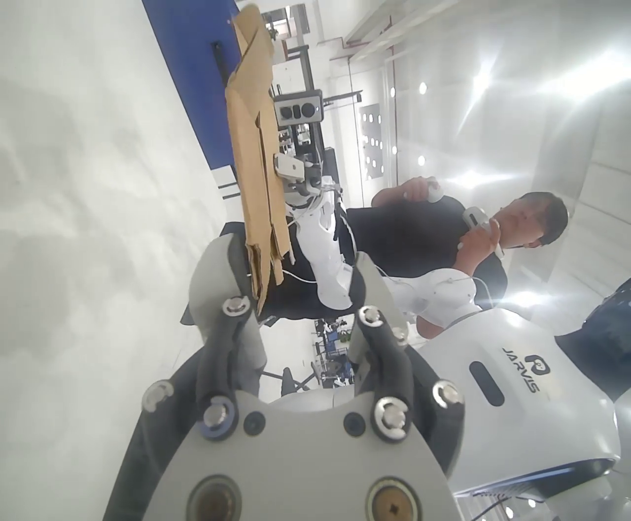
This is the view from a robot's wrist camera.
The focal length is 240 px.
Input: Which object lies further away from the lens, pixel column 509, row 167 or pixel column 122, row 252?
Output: It's pixel column 509, row 167.
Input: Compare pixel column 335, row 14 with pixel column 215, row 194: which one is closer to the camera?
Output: Pixel column 215, row 194 sits closer.
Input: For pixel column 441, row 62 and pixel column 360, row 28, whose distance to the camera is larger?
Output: Pixel column 360, row 28 is deeper.
